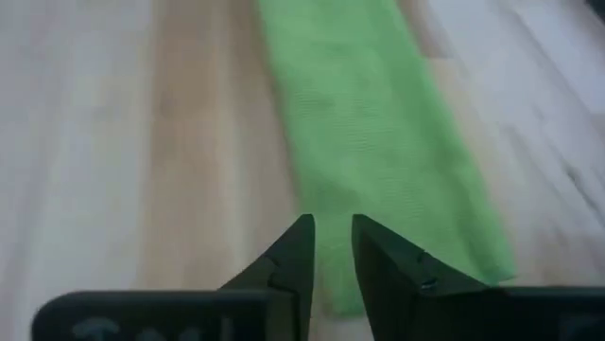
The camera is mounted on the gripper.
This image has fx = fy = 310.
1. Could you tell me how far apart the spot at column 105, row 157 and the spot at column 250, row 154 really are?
roughly 7.0 centimetres
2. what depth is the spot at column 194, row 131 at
It's about 16.5 centimetres away.
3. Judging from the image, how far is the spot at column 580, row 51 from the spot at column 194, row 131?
About 32.5 centimetres.
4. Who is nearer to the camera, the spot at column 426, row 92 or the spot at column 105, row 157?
The spot at column 105, row 157, I think.
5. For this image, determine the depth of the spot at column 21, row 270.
It's 12.3 centimetres away.
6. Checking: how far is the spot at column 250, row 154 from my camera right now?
I'd say 16.4 centimetres.
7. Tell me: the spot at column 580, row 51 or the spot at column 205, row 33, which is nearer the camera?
the spot at column 205, row 33
